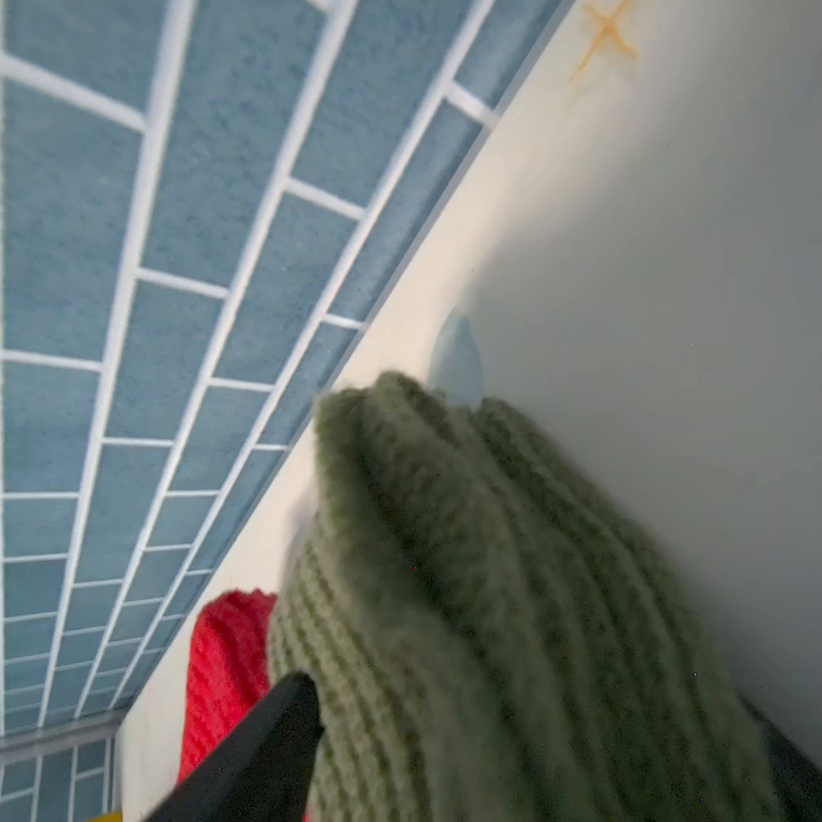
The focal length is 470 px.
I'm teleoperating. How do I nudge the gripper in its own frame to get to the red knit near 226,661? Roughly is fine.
10 cm left, 7 cm down and 6 cm forward
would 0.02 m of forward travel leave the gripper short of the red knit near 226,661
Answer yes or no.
Yes
